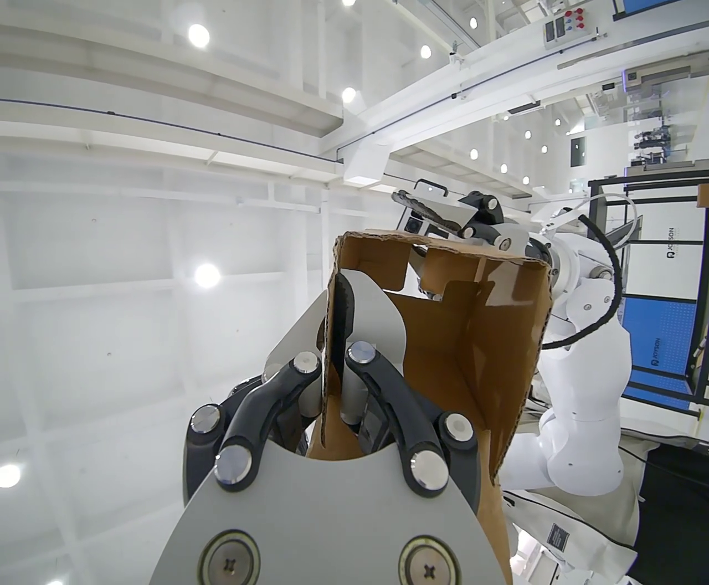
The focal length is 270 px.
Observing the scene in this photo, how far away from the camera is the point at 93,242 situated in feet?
11.81

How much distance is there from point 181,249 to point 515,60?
5.32 m

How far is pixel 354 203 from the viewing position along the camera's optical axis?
580.0 cm

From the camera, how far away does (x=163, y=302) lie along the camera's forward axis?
4.19 meters

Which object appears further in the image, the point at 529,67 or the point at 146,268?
the point at 146,268

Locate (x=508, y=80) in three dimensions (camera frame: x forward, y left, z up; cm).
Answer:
(304.9, -208.4, 255.8)

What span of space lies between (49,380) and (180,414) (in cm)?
186.5

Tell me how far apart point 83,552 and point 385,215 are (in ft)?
27.04

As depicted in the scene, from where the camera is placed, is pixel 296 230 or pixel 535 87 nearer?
pixel 535 87

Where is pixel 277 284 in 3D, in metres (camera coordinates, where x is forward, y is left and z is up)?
(5.201, 1.264, 0.027)

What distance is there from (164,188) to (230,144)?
1.23 m

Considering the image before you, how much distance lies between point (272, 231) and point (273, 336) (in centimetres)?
204.8

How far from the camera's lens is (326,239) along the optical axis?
5574 mm

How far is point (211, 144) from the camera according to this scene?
147.80 inches

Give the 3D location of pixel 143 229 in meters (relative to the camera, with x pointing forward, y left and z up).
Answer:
(3.928, 2.967, 0.861)

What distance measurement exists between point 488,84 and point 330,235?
358.7 cm

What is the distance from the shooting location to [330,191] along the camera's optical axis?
5425 millimetres

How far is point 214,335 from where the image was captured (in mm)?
4663

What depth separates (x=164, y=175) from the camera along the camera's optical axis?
4.00m

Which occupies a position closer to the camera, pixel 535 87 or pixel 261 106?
pixel 535 87

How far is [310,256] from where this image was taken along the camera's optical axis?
547.6 cm
